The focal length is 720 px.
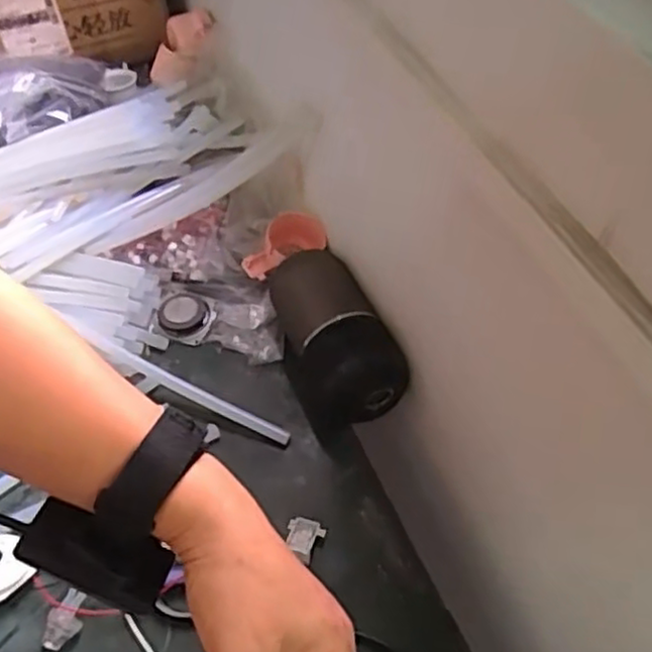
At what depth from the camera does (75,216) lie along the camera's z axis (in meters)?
0.73

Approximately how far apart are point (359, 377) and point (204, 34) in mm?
498

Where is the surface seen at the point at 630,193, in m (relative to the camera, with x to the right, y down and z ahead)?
(0.143, -0.062, 0.335)

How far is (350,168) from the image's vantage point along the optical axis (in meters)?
0.67

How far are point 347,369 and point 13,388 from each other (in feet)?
1.06

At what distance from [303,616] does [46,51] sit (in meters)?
0.84

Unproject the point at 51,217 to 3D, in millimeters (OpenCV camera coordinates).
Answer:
(-275, -109, 729)

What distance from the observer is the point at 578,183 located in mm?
360

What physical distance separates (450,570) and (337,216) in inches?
13.64

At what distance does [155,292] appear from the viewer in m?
0.71

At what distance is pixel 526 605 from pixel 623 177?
35.4cm

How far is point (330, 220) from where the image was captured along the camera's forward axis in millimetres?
717

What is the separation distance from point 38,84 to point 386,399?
54.8 centimetres

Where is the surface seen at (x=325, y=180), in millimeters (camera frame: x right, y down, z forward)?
(1, -140, 694)

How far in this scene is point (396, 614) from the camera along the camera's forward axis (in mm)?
529

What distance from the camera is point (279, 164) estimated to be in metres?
0.70

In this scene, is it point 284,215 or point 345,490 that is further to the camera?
point 284,215

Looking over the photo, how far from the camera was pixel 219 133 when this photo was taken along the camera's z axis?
2.604 ft

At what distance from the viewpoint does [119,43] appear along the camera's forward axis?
0.94m
